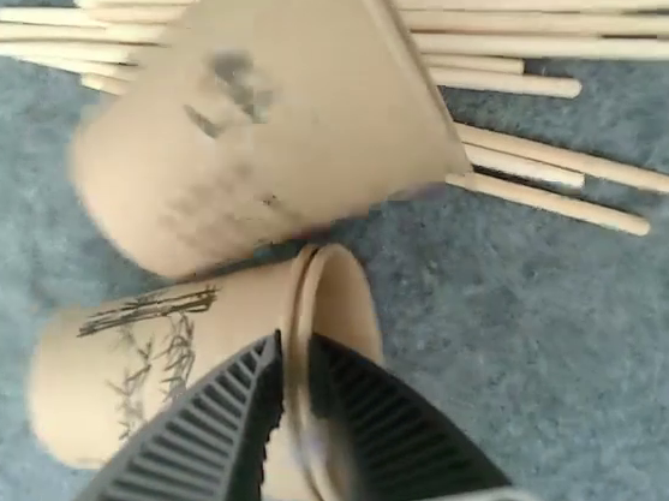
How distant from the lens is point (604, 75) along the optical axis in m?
0.177

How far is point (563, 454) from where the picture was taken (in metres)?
0.203

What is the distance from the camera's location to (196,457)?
89 mm

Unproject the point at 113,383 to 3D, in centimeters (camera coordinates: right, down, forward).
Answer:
(-6.6, 4.0, 16.0)

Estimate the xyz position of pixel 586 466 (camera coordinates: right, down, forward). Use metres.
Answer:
(0.094, 0.081, 0.203)

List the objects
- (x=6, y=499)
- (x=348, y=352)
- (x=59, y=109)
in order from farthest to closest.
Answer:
(x=6, y=499) → (x=59, y=109) → (x=348, y=352)

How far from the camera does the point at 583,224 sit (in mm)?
186

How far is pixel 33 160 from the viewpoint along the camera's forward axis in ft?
0.628

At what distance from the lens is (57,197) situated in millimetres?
194

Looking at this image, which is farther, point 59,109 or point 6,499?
point 6,499

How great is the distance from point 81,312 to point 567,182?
0.560 ft

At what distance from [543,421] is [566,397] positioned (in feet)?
0.040

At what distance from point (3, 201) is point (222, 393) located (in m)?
0.141

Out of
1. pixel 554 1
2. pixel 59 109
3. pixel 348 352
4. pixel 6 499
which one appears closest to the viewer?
pixel 348 352

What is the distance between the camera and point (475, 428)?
20.3 centimetres

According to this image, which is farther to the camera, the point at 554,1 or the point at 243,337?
the point at 554,1

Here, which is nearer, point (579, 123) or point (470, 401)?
point (579, 123)

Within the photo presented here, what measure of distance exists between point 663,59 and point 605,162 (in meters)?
0.036

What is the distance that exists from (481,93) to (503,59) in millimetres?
12

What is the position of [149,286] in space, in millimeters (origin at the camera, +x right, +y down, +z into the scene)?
(-68, 13, 198)

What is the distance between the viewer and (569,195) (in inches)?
7.23

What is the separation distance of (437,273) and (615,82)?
83mm

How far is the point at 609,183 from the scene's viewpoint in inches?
7.19
